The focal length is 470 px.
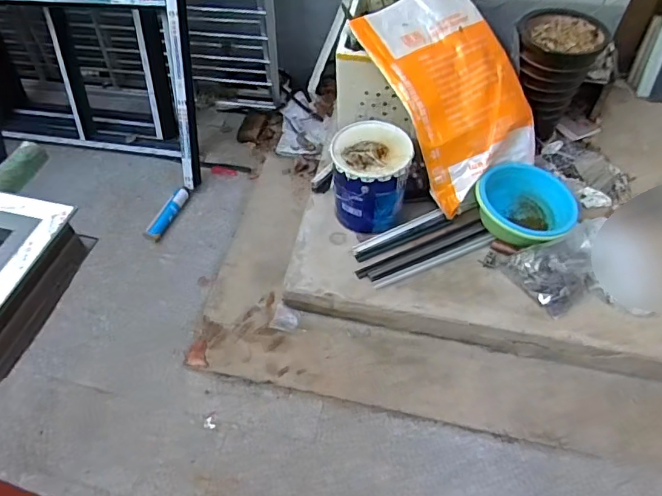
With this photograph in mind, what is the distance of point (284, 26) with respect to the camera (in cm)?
255.8

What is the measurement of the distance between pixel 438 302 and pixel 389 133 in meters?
0.643

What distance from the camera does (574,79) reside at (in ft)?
6.731

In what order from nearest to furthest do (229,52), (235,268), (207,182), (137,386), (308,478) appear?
(308,478), (137,386), (235,268), (207,182), (229,52)

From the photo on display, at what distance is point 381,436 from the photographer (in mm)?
1551

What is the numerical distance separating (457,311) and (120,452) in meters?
1.248

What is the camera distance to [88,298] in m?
1.842

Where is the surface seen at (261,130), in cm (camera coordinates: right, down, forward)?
(-36.3, -61.7, 247.0)

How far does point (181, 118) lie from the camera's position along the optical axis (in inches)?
82.42

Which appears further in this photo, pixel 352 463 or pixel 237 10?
pixel 237 10

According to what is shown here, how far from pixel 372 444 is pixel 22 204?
1262mm

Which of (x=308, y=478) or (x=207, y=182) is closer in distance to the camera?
(x=308, y=478)

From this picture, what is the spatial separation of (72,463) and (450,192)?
166.1cm

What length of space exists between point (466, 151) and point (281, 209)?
82.7cm

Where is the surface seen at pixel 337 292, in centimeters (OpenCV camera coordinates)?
(2.3, 16.2, 172.7)

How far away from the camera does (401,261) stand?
1.833 m

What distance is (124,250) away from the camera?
6.566 feet

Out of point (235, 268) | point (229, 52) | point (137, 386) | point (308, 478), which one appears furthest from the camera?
point (229, 52)

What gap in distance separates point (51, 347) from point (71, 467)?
0.463 meters

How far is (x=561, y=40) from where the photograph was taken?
1.997 m

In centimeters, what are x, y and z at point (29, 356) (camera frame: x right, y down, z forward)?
(-111.1, 40.1, 170.2)

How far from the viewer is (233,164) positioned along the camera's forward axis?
92.79 inches
